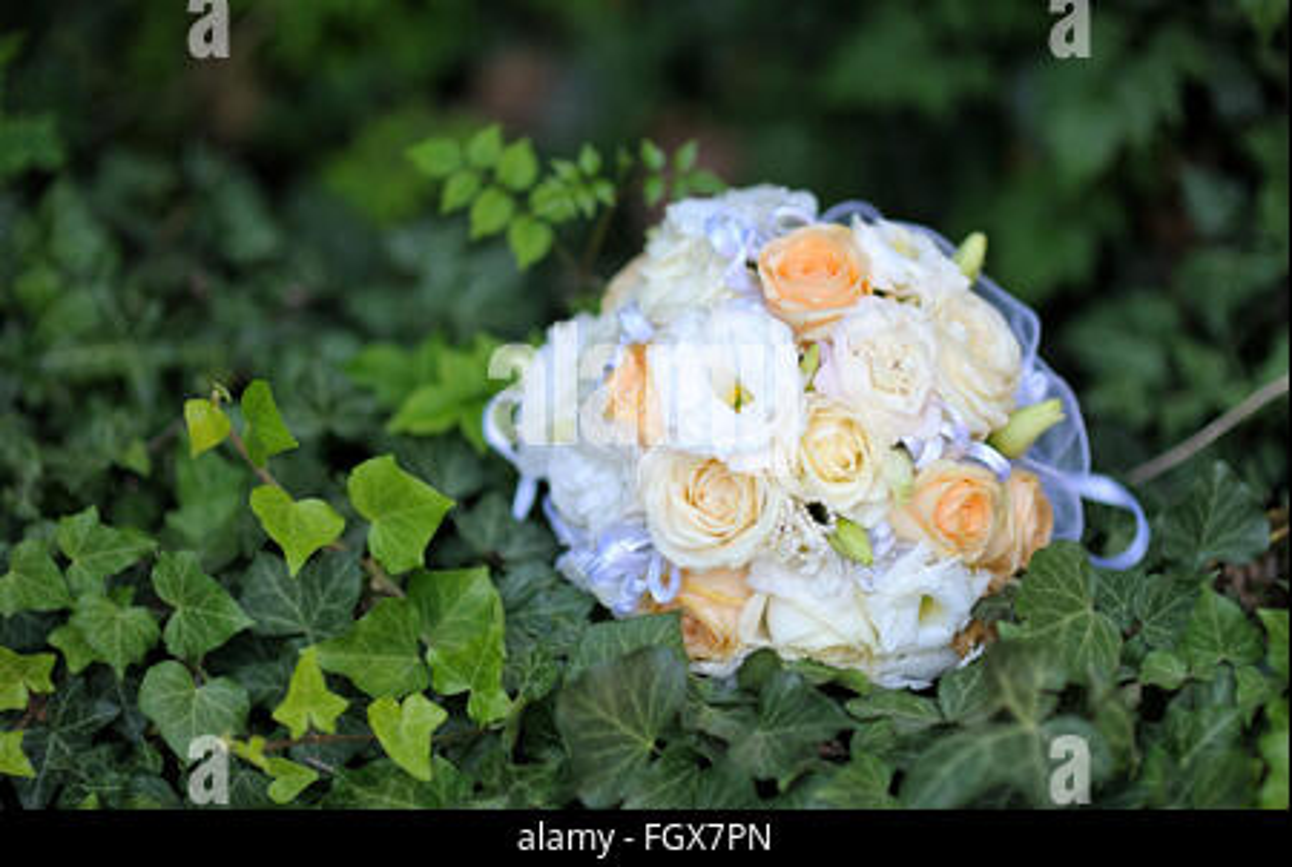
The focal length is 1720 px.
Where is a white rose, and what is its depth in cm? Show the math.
Position in the image: (727, 386)
Edge pixels: (687, 314), (773, 463)
Apparent span = √((773 − 687)² + (463 − 314)²) = 172 px
Real span ≈ 7.5 cm
Distance = focal length × real span ÷ apparent span = 1720 × 7.5 ÷ 172 = 75.0 cm
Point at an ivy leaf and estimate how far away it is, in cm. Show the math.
Position in the image: (618, 719)
Edge pixels: (578, 790), (661, 647)
Apparent span = √((661 − 578)² + (790 − 647)²) = 165 px
Real span ≈ 6.9 cm
Distance = focal length × real span ÷ apparent span = 1720 × 6.9 ÷ 165 = 71.9 cm
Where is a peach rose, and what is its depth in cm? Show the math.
Position in the image: (1020, 529)
Edge pixels: (997, 589), (1035, 475)
Apparent span = √((1035 − 997)² + (589 − 475)²) = 120 px
Real span ≈ 5.5 cm
Distance = focal length × real span ÷ apparent span = 1720 × 5.5 ÷ 120 = 78.8 cm
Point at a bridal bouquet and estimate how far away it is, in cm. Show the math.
Position in the image: (802, 440)
Edge pixels: (503, 394), (1129, 498)
Apparent span = √((1129 − 503)² + (498 − 394)²) = 635 px
Real span ≈ 28.4 cm
Distance = focal length × real span ÷ apparent span = 1720 × 28.4 ÷ 635 = 76.9 cm
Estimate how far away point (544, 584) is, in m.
0.832
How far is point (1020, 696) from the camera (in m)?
0.681
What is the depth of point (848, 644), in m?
0.758
